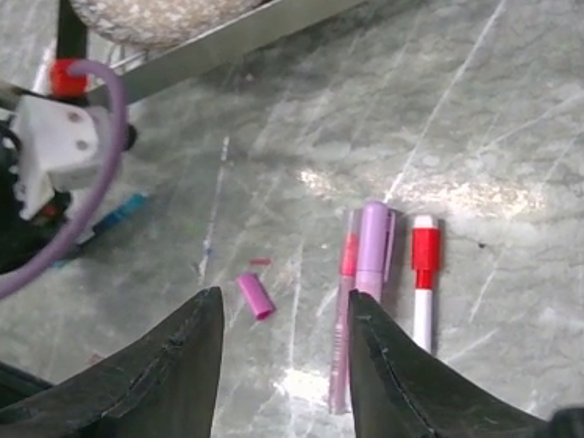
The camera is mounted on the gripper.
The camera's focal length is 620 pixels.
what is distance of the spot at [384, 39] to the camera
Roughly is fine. 15in.
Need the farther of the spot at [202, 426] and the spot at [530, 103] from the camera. The spot at [530, 103].
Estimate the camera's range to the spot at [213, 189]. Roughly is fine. 17in.
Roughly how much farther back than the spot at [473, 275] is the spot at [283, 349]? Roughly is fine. 2in.
